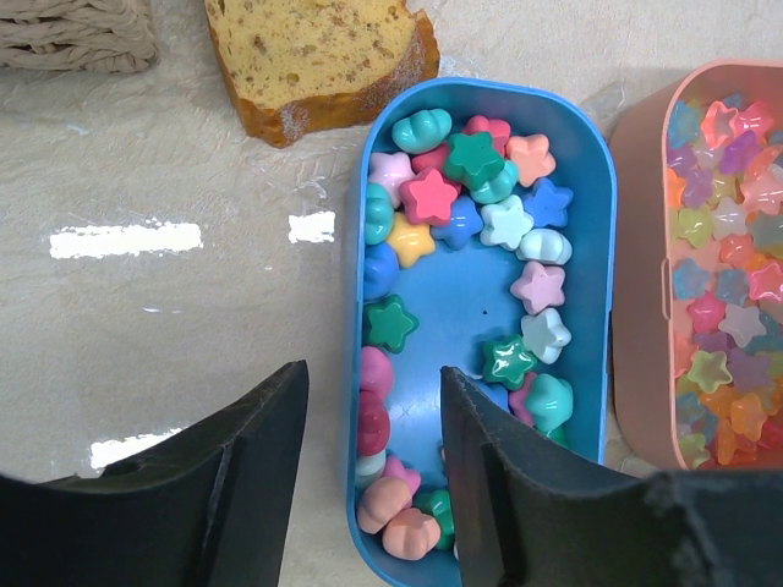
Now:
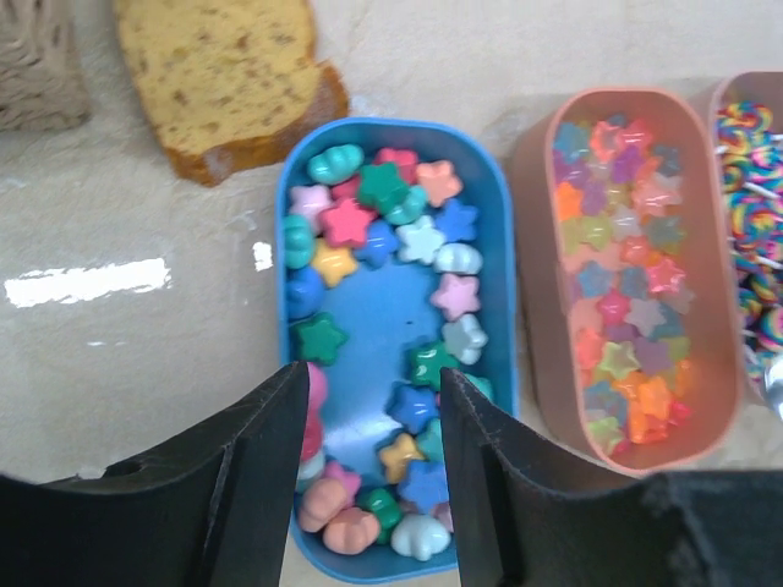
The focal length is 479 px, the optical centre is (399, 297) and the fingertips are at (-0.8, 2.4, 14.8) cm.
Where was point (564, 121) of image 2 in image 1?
[679, 98]
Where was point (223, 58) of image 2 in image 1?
[308, 1]
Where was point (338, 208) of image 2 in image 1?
[422, 180]
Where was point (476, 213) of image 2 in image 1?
[571, 196]
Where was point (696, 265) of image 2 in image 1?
out of view
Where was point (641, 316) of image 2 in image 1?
[738, 324]
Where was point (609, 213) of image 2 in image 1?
[712, 207]
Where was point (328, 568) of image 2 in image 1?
[386, 573]
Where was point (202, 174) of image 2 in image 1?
[275, 132]
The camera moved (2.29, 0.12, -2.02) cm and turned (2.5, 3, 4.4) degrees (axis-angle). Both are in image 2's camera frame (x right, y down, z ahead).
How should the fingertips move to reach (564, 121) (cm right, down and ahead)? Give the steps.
In image 1: (679, 98)
Lens distortion: small
Without the rotation = (679, 98) rotated by (-2.5, -3, -4.4) degrees = (627, 108)
Parallax in x = 627 - 564 = 63 px
Pixels from centre = 627 - 399 = 228 px
Depth = (focal length * move right - pixels from centre * move ahead) / parallax = (479 * 2.29 - 228 * (-2.02)) / 63 = (1096.91 - (-460.56)) / 63 = 1557.47 / 63 = 24.7 cm
Right of the camera = (x - centre x) * depth / focal length = (564 - 399) * 24.7 / 479 = 8.5 cm
Down from the camera = (y - centre y) * depth / focal length = (121 - 297) * 24.7 / 479 = -9.1 cm
From the fingertips = (right, down, depth) - fingertips = (8.5, -9.1, 24.7) - (-0.8, 2.4, 14.8) = (9.3, -11.5, 9.9) cm
Would closing now pinch that exact spot? no
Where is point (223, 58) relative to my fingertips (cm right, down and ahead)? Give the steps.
In image 1: (308, 1)
Lens distortion: small
Without the rotation = (308, 1) rotated by (-2.5, -3, -4.4) degrees = (263, 34)
Parallax in x = 263 - 223 = 40 px
Pixels from centre = 263 - 399 = -136 px
Depth = (focal length * move right - pixels from centre * move ahead) / parallax = (479 * 2.29 - (-136) * (-2.02)) / 40 = (1096.91 - 274.72) / 40 = 822.19 / 40 = 20.6 cm
Right of the camera ~ -7.7 cm
Down from the camera ~ -10.4 cm
From the fingertips = (right, down, depth) - fingertips = (-7.7, -10.4, 20.6) - (-0.8, 2.4, 14.8) = (-6.9, -12.8, 5.8) cm
Would closing now pinch that exact spot? no
